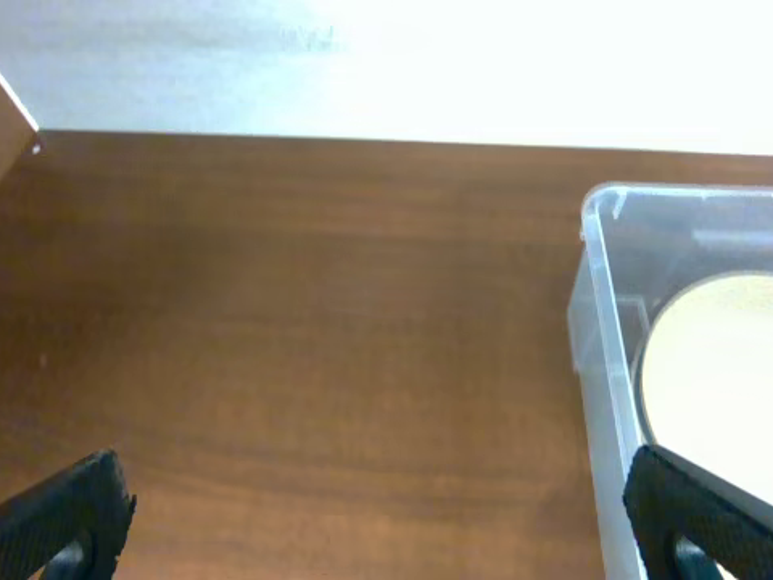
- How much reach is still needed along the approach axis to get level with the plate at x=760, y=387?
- 26.4 cm along the approach axis.
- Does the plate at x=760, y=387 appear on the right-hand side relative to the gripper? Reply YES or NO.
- YES
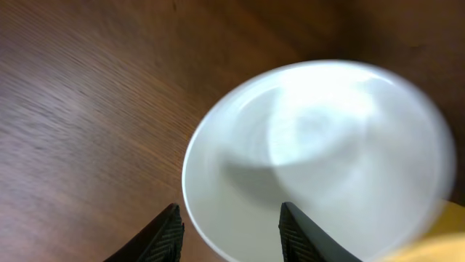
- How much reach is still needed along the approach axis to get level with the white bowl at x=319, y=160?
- 5.9 cm along the approach axis.
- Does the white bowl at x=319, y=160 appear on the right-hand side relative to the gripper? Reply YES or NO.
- YES
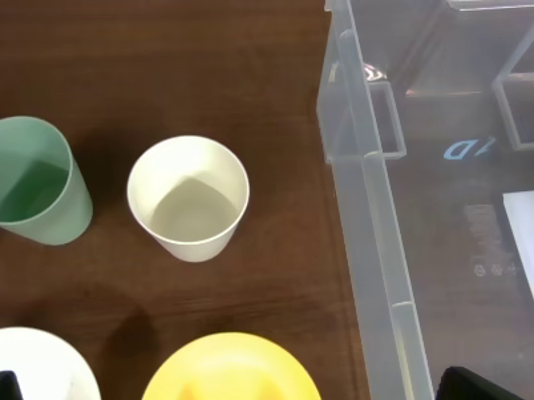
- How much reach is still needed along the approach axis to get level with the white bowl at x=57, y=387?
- 15.8 cm along the approach axis.
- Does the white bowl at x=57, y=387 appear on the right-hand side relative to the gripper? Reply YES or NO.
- NO
